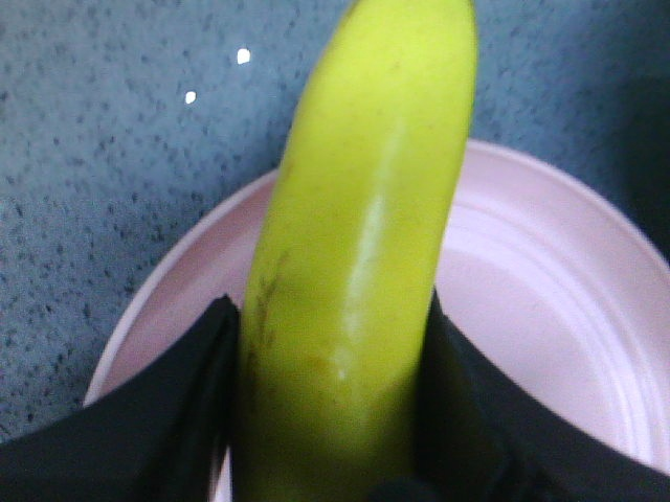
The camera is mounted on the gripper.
| the plate near column 544, row 303 camera range | 18.3 centimeters |
| depth to the banana near column 356, row 263 | 9.4 centimeters |
| proximity winner point column 76, row 386 vs point column 392, row 351 | point column 392, row 351 |
